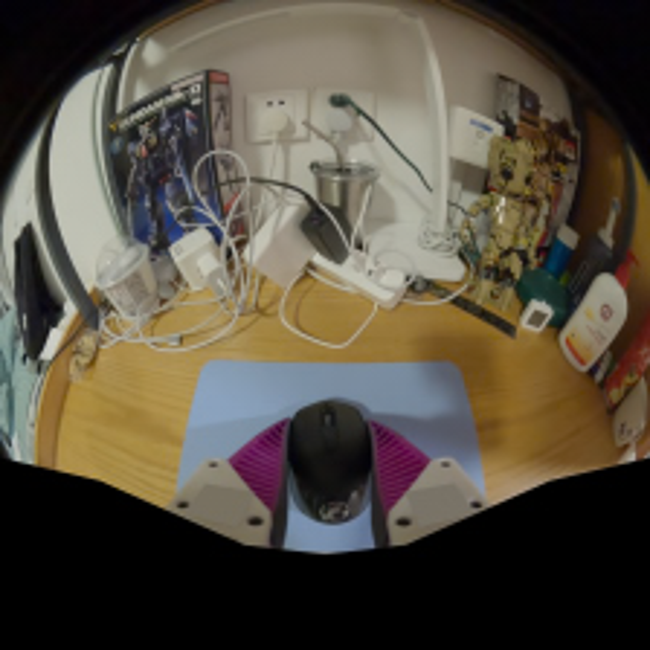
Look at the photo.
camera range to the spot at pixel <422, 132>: 279 millimeters
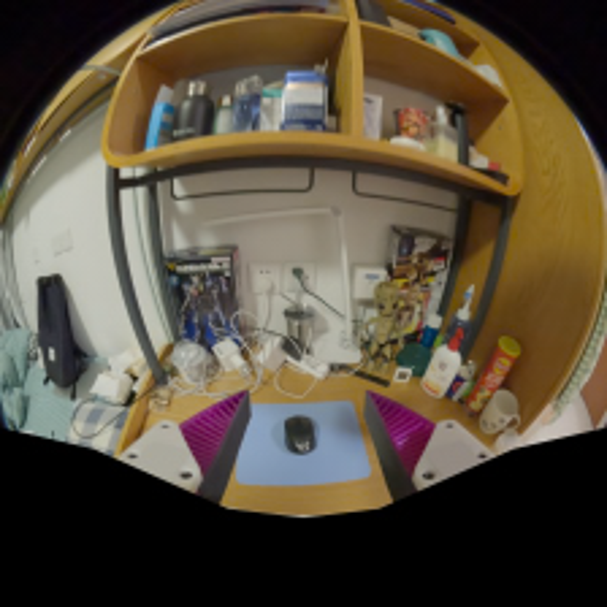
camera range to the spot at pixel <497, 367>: 391 millimeters
